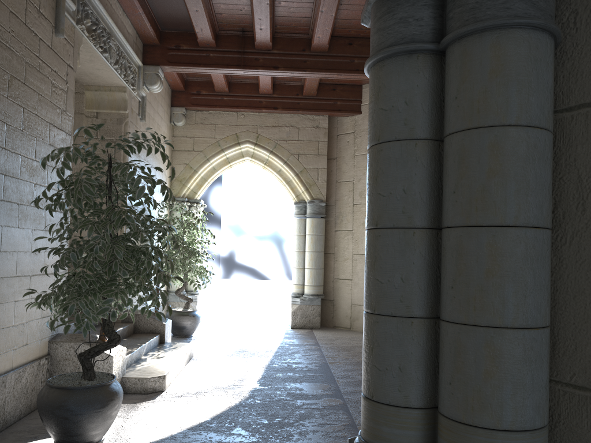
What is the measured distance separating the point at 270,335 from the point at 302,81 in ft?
11.0

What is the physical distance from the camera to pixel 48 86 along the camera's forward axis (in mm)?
3197

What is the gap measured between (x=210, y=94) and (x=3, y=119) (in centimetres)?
442

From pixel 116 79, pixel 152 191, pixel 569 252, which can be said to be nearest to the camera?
pixel 569 252

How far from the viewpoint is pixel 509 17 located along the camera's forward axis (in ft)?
3.83

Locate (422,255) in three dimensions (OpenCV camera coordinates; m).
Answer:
(0.33, 0.03, 1.32)

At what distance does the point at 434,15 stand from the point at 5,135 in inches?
92.2

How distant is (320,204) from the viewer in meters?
6.99

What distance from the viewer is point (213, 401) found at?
340cm

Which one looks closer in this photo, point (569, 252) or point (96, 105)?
point (569, 252)

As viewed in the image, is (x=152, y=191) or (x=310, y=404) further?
(x=310, y=404)

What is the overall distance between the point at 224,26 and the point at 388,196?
456 centimetres

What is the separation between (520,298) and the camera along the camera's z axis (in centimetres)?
116

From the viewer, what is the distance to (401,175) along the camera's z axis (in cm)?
134

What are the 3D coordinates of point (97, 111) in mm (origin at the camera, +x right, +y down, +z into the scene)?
(-1882, -1270, 4854)

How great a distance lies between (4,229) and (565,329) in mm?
2671

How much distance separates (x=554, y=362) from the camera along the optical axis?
1285 millimetres

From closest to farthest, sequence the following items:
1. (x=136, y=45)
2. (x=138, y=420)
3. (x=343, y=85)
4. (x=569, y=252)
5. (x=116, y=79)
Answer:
1. (x=569, y=252)
2. (x=138, y=420)
3. (x=116, y=79)
4. (x=136, y=45)
5. (x=343, y=85)

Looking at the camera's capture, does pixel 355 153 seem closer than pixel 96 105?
No

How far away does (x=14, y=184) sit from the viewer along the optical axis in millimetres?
2810

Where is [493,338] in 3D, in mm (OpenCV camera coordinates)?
(452, 214, 1169)

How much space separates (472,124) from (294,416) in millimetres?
2369

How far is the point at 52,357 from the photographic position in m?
3.29
